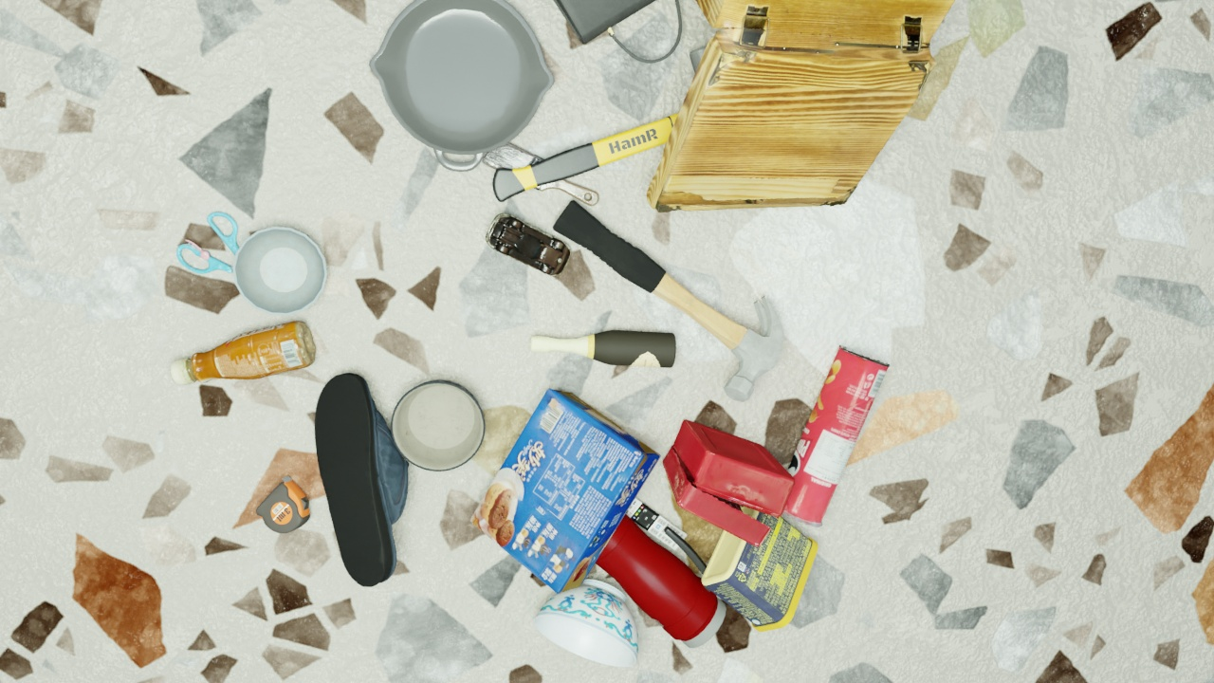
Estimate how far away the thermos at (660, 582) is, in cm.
115.8
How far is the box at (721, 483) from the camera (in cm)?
110.5
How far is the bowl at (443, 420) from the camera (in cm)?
110.5
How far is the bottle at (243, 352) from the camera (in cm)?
106.8
